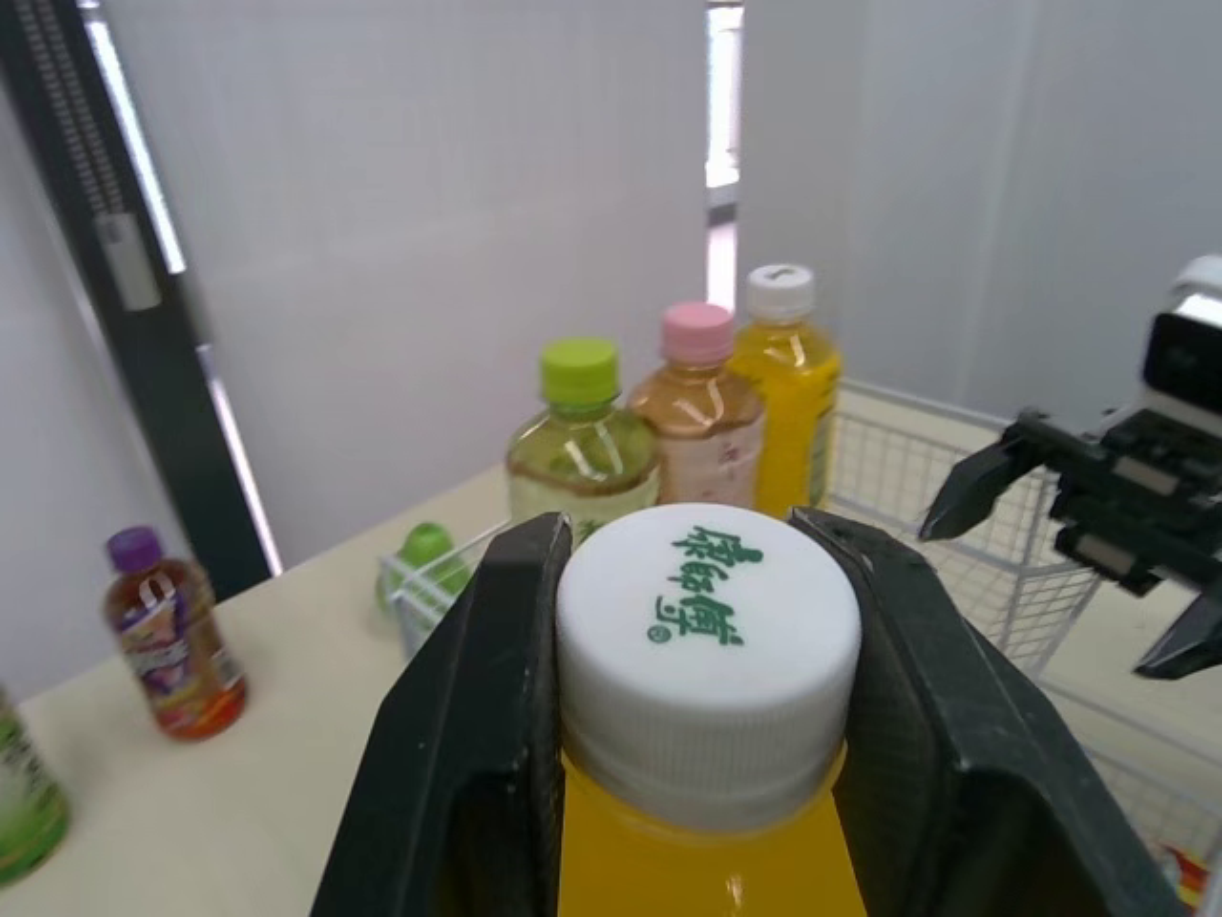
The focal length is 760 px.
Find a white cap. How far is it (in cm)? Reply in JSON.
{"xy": [711, 625], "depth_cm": 7.3}
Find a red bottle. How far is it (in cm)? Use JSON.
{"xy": [159, 600], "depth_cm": 46.5}
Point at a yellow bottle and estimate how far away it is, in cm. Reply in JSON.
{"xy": [791, 362], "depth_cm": 36.5}
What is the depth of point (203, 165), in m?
0.62
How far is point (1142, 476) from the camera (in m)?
0.25
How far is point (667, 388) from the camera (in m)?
0.34
